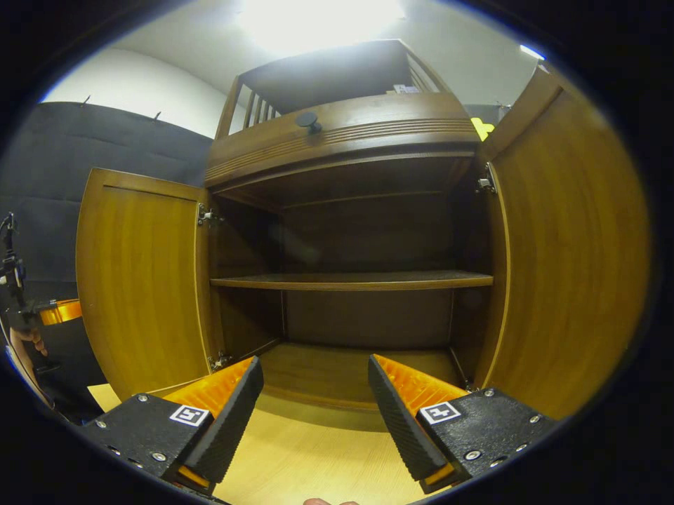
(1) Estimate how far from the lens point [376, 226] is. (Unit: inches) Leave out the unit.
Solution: 25.3
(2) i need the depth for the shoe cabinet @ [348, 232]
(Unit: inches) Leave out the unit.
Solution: 26.1
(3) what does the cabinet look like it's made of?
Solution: it looks like it's made of brown wood.
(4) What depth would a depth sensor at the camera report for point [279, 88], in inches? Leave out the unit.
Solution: 25.3
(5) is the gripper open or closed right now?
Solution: it's open
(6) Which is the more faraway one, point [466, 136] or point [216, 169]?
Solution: point [216, 169]
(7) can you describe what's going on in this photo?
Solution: a gripper with two black and orange jaws is facing a brown cabinet whose two doors are swung wide open. the cabinet has a shelf inside that looks empty, with a drawer above it. there's dark fabric hanging in the background and a bright light on the ceiling.
